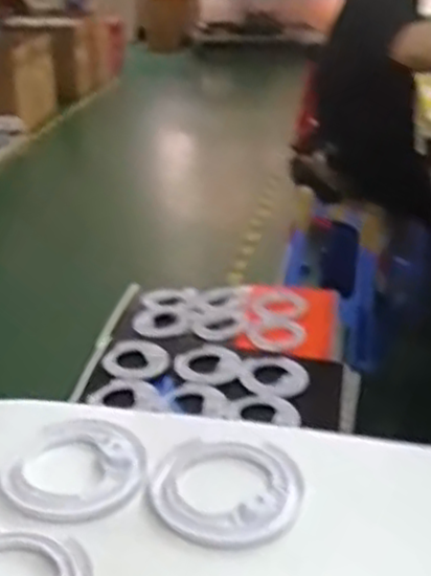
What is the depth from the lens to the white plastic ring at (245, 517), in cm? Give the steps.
Edge pixels: (147, 494), (303, 494)
True size across the line of sight ≈ 13.7 cm
Size in the image = 303 − 147 = 156 px
Focal length ≈ 790 px
Distance = focal length × true size ÷ size in the image = 790 × 13.7 ÷ 156 = 69.4 cm
